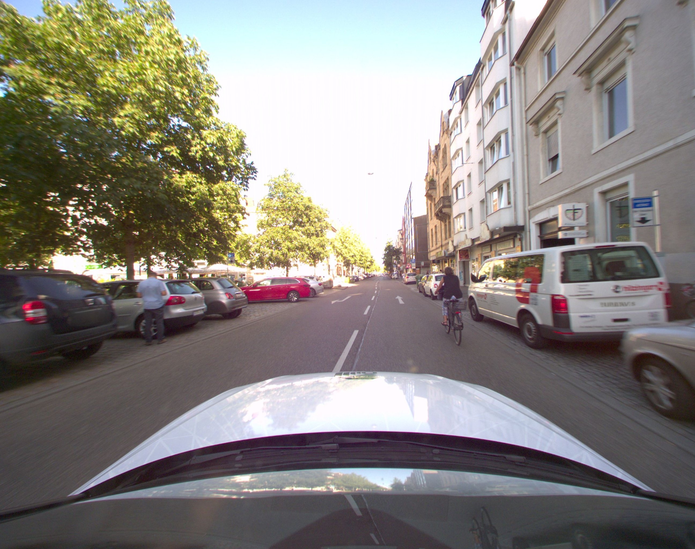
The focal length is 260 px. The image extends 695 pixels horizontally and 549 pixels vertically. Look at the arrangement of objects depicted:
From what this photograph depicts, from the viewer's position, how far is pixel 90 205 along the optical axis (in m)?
9.65

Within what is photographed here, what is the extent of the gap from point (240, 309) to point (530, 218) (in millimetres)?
13719

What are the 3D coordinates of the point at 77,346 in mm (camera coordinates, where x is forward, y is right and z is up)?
(4023, -4249, -1128)

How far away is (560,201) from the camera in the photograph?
1046cm

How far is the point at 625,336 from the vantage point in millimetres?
3040

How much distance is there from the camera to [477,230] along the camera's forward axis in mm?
19304

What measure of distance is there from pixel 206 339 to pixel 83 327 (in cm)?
251

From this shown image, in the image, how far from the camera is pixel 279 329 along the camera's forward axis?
24.2 ft

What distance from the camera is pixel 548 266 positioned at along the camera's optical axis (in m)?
4.64

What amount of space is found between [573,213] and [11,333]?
45.2 feet

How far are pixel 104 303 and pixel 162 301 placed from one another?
149 cm

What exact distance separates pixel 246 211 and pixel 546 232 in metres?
13.5

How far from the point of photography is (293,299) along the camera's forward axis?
15.0 metres

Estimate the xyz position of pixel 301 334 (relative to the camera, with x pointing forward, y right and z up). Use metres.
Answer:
(6.70, -1.32, -1.57)

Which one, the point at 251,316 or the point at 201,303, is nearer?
the point at 201,303

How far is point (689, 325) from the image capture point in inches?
96.0

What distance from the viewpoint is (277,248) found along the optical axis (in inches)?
928

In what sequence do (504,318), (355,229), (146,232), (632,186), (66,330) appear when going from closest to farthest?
(66,330)
(504,318)
(632,186)
(146,232)
(355,229)

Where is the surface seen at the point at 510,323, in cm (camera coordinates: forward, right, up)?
(592, 360, -114)

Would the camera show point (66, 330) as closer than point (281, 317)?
Yes

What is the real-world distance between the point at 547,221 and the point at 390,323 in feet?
30.5

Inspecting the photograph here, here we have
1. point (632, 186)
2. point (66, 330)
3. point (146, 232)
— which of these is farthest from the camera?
point (146, 232)

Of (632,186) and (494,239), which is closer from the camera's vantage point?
(632,186)
